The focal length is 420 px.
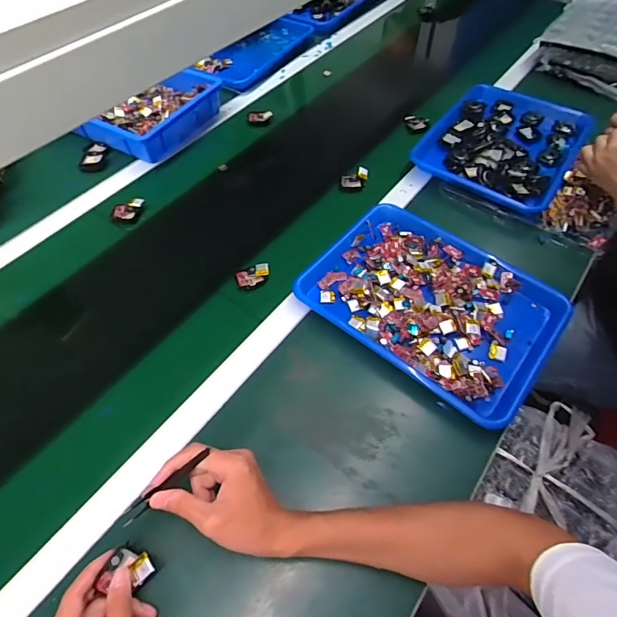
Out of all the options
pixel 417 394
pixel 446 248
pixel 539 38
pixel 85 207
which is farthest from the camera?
pixel 539 38

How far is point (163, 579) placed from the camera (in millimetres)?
421

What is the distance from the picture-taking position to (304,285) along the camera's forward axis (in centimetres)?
61.3

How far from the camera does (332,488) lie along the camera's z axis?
1.605 feet

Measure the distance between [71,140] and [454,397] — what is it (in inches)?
32.94

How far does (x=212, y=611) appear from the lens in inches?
16.27

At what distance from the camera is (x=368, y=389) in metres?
0.550

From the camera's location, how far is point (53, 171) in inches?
30.98

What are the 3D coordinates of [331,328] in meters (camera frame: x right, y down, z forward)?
(0.031, 0.027, 0.578)

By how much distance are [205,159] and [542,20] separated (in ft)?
2.867

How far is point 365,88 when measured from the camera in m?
1.578

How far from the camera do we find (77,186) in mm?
787

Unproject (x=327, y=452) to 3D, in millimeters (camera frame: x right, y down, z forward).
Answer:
(22, 172, 503)

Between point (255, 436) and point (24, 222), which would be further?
point (24, 222)

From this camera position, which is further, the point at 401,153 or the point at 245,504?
the point at 401,153

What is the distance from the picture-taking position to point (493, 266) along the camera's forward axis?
2.064 ft

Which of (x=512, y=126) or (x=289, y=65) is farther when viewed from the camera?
(x=289, y=65)

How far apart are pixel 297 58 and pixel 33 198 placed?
0.675m

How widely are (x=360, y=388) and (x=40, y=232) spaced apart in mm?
596

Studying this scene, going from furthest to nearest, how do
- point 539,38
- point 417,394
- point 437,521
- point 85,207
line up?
point 539,38
point 85,207
point 417,394
point 437,521

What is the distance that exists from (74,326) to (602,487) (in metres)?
1.165

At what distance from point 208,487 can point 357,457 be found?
0.566 ft

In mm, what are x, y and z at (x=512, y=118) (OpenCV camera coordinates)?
(400, -373, 831)
